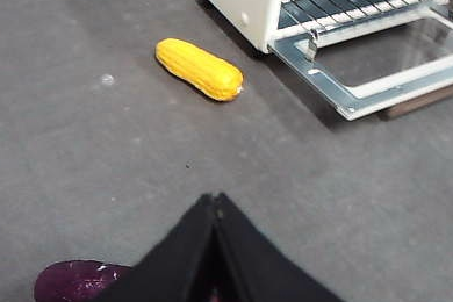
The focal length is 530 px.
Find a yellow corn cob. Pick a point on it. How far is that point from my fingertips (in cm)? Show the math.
Where the fingertips would meet: at (217, 230), depth ≈ 12.3 cm
Yellow corn cob: at (206, 71), depth ≈ 61.8 cm
Forward = object depth − fingertip depth = 61.8 − 12.3 = 49.5 cm
Right of the fingertips ≈ -1.0 cm
Down from the fingertips ≈ -6.8 cm
Distance = √(forward² + right² + down²) = √(49.5² + (-1.0)² + (-6.8)²) = 50.0 cm
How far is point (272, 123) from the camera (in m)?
0.610
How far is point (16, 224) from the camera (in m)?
0.484
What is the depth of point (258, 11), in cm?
64.9
